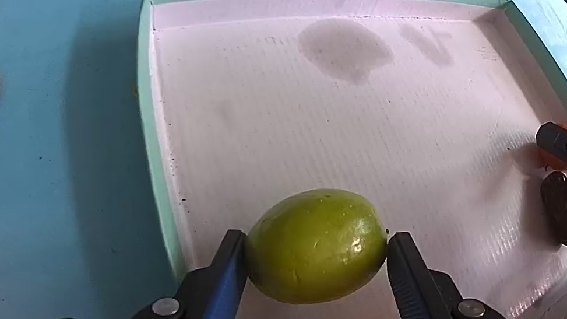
If the tray located at <412, 98> were pushed to the right in the image, would it end up nearer the photo's centre?
No.
Is the pixel column number of the tray located at <412, 98> higher than that of the image's centre column?
Yes.
